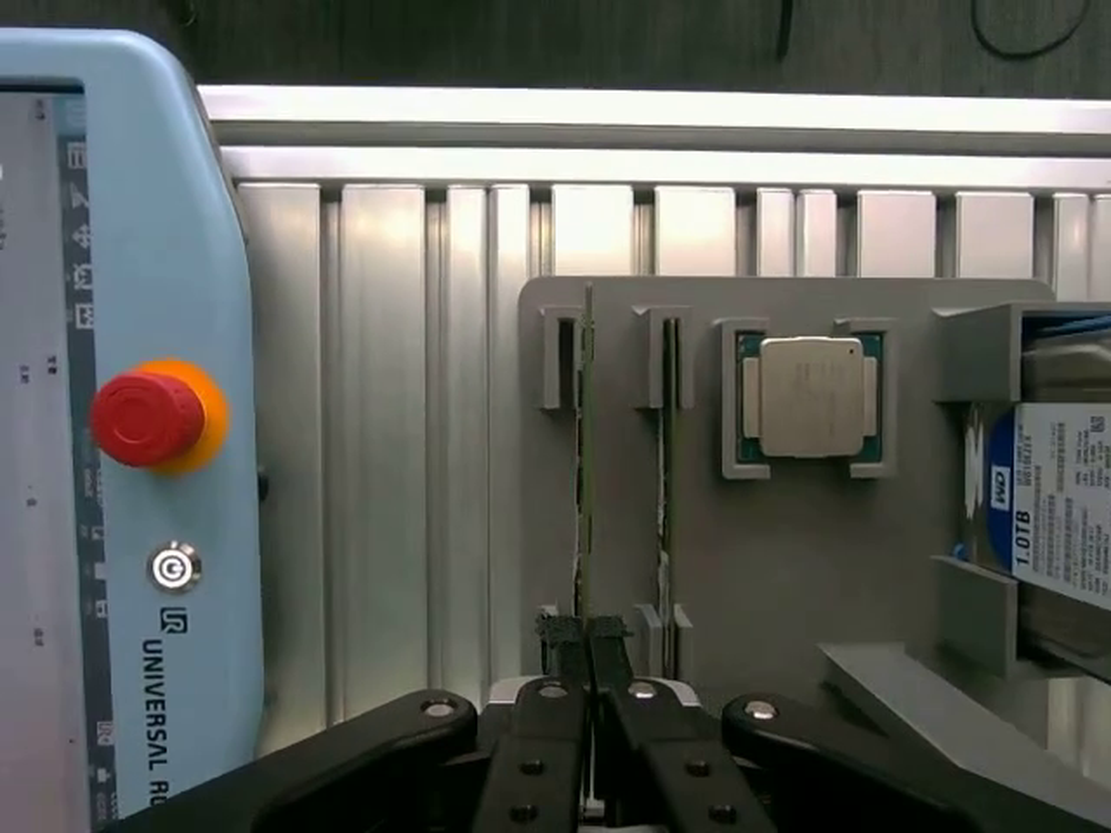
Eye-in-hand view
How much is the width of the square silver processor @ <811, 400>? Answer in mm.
44 millimeters
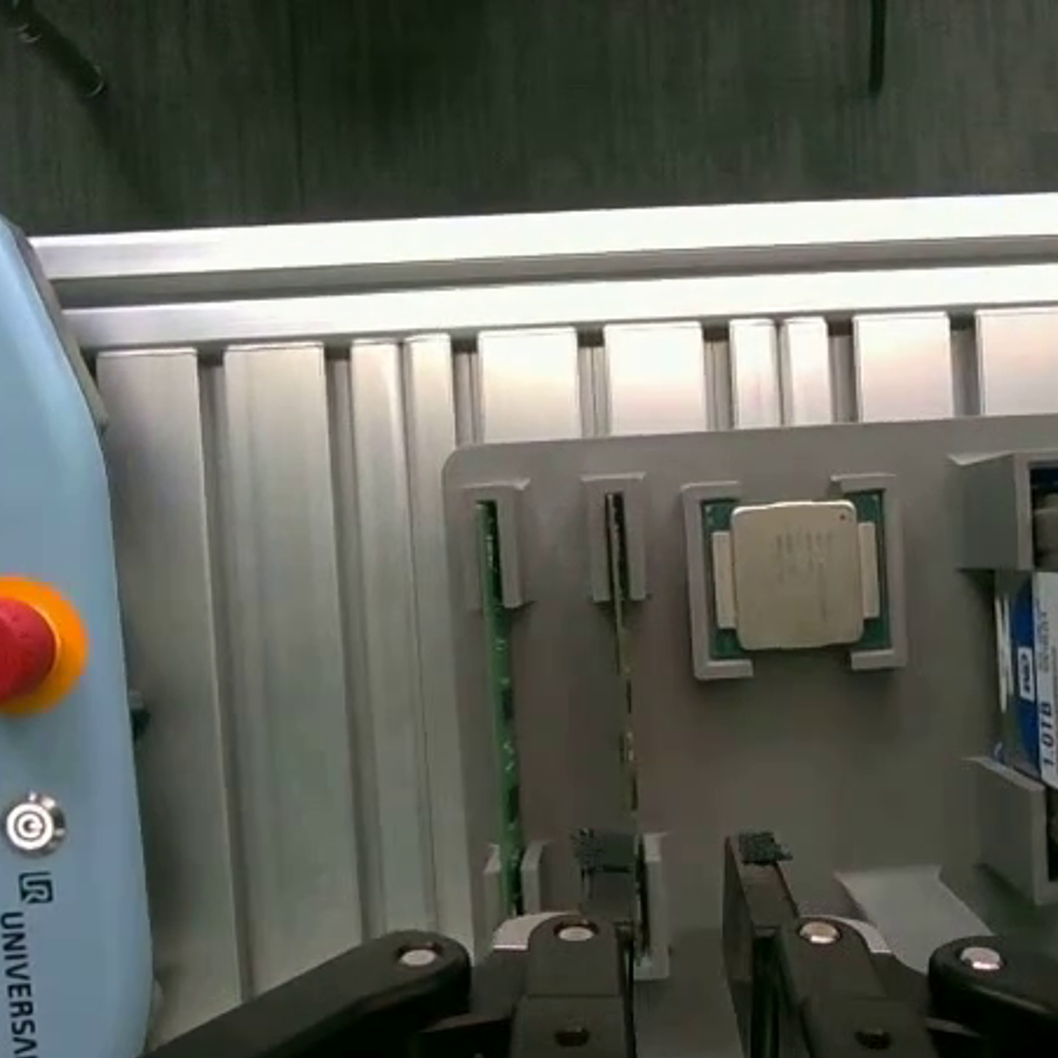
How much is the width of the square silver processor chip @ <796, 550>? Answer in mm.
39 millimeters
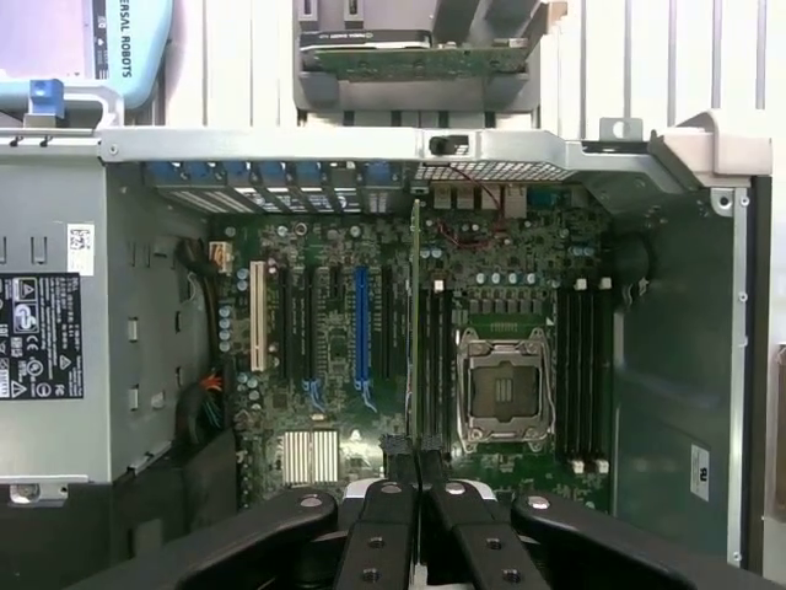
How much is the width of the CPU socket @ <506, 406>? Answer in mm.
76 millimeters
